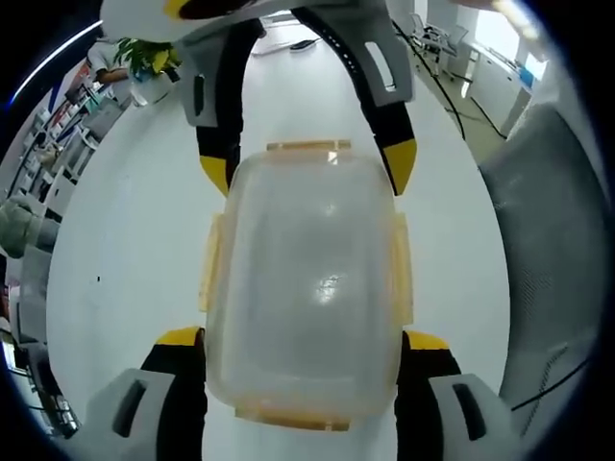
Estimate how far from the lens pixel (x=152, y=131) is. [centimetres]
I'd estimate 34.0 cm.
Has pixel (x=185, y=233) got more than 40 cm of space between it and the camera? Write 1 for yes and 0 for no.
0
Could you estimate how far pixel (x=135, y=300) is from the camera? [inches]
That's 7.3 in.
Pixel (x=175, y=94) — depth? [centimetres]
The depth is 41.8 cm.
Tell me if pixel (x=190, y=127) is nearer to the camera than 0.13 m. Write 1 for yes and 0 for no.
0
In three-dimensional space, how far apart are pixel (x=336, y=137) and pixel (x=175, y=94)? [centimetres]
About 57.7 cm, straight-line.
